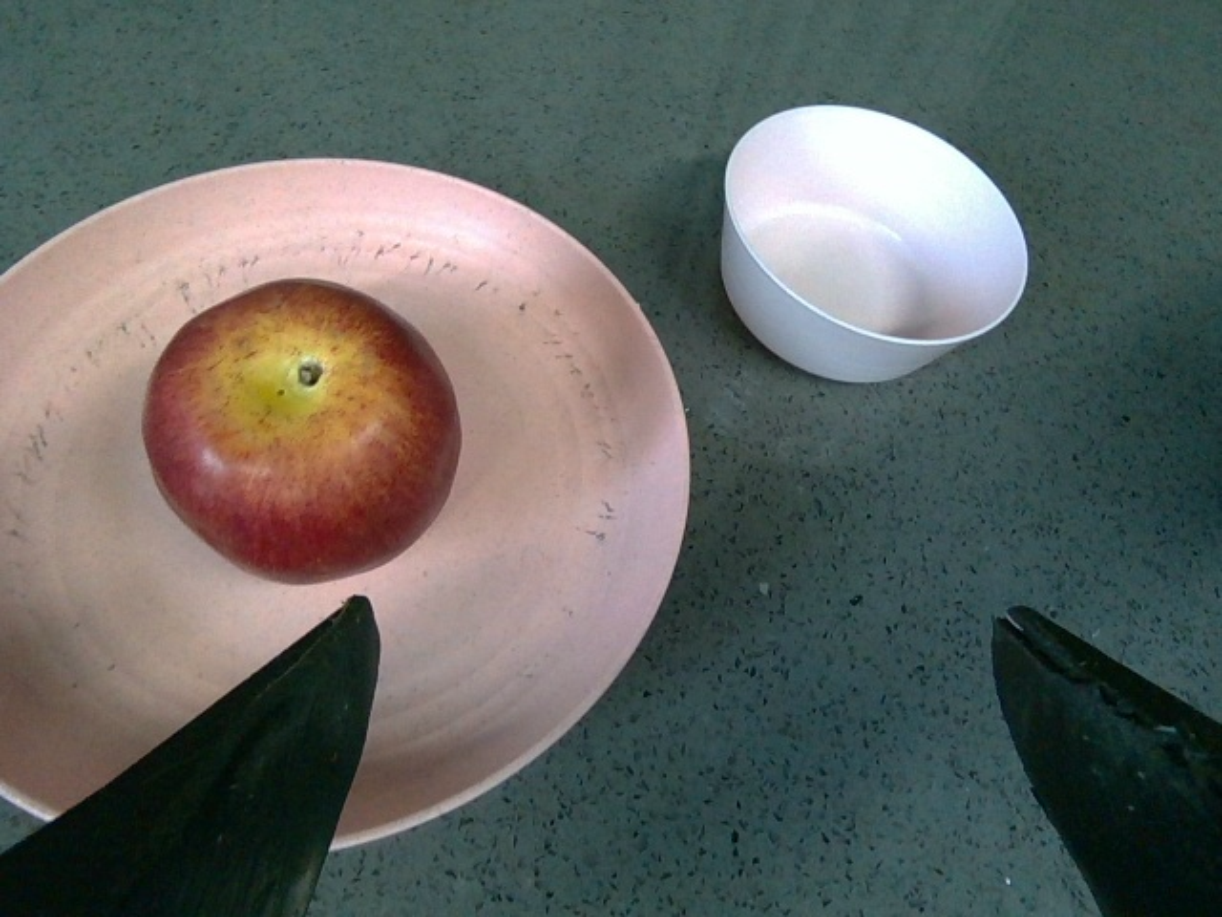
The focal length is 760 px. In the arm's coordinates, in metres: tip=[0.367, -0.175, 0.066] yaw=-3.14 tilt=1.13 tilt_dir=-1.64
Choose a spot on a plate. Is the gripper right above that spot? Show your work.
Plate: pixel (524, 600)
Going straight down, the gripper lands at: (561, 813)
Offset right in the image ≈ -0.016 m
Offset up in the image ≈ 0.059 m
Image right, in the arm's axes = (cos(yaw), sin(yaw)) = (cos(-3.14), sin(-3.14)) = (-1.000, -0.002)
Image up, in the arm's axes = (-sin(yaw), cos(yaw)) = (0.002, -1.000)
Move = offset right × image right + offset up × image up = -0.016 × (-1.000, -0.002) + 0.059 × (0.002, -1.000) = (0.016, -0.059) m
New position = tip + move = (0.367, -0.175) + (0.016, -0.059) = (0.383, -0.234) m
Length of the move = √(0.016² + (-0.059)²) = 0.061 m
Lined up (within 0.02 m)? 0.061 ≥ 0.02, so no
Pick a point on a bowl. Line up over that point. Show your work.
Bowl: pixel (875, 253)
Going straight down, the gripper lands at: (561, 813)
Offset right in the image ≈ 0.124 m
Offset up in the image ≈ 0.228 m
Image right, in the arm's axes = (cos(yaw), sin(yaw)) = (cos(-3.14), sin(-3.14)) = (-1.000, -0.002)
Image up, in the arm's axes = (-sin(yaw), cos(yaw)) = (0.002, -1.000)
Move = offset right × image right + offset up × image up = 0.124 × (-1.000, -0.002) + 0.228 × (0.002, -1.000) = (-0.124, -0.228) m
New position = tip + move = (0.367, -0.175) + (-0.124, -0.228) = (0.243, -0.403) m
Length of the move = √((-0.124)² + (-0.228)²) = 0.260 m
Already lined up (within 0.02 m)? 0.260 ≥ 0.02, so no
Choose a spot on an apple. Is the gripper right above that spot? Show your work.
Apple: pixel (302, 434)
Going straight down, the gripper lands at: (561, 813)
Offset right in the image ≈ -0.072 m
Offset up in the image ≈ 0.064 m
Image right, in the arm's axes = (cos(yaw), sin(yaw)) = (cos(-3.14), sin(-3.14)) = (-1.000, -0.002)
Image up, in the arm's axes = (-sin(yaw), cos(yaw)) = (0.002, -1.000)
Move = offset right × image right + offset up × image up = -0.072 × (-1.000, -0.002) + 0.064 × (0.002, -1.000) = (0.072, -0.064) m
New position = tip + move = (0.367, -0.175) + (0.072, -0.064) = (0.439, -0.239) m
Length of the move = √(0.072² + (-0.064)²) = 0.096 m
Lined up (within 0.02 m)? 0.096 ≥ 0.02, so no
